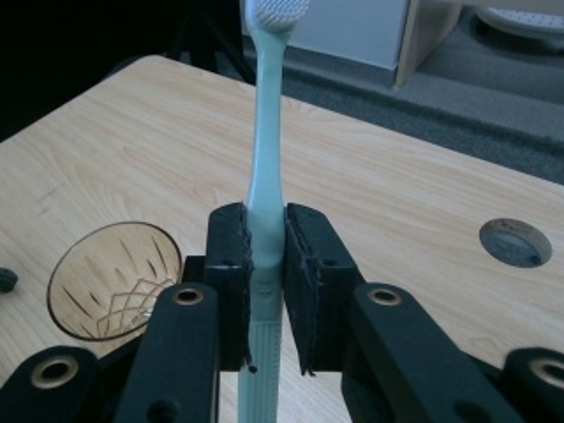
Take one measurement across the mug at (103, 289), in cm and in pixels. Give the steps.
Physical size ≈ 7.5 cm
Endpoints: (70, 334), (152, 226)
Size in pixels = √((152 − 70)² + (334 − 226)²) = 136 px
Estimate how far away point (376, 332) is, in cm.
6.1
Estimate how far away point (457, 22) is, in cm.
169.4
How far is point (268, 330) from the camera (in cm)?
10.3
